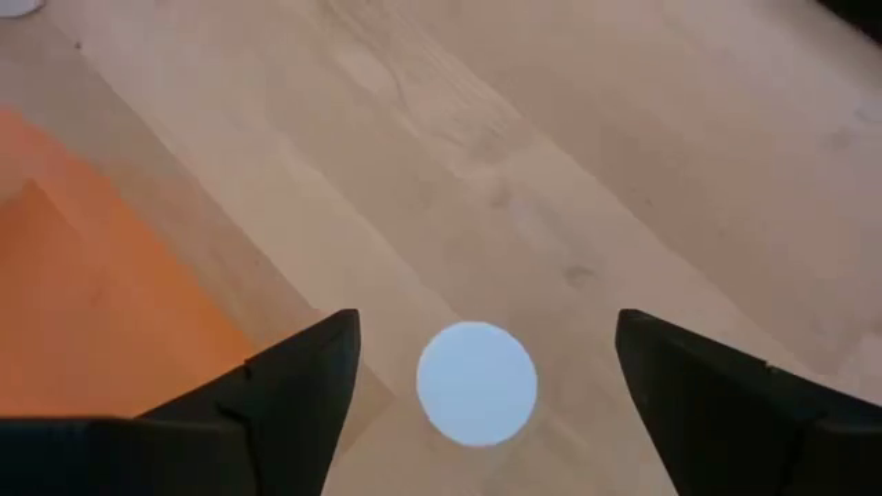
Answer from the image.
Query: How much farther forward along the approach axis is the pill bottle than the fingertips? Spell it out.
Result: Seven centimetres
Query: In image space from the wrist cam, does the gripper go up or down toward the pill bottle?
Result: Down
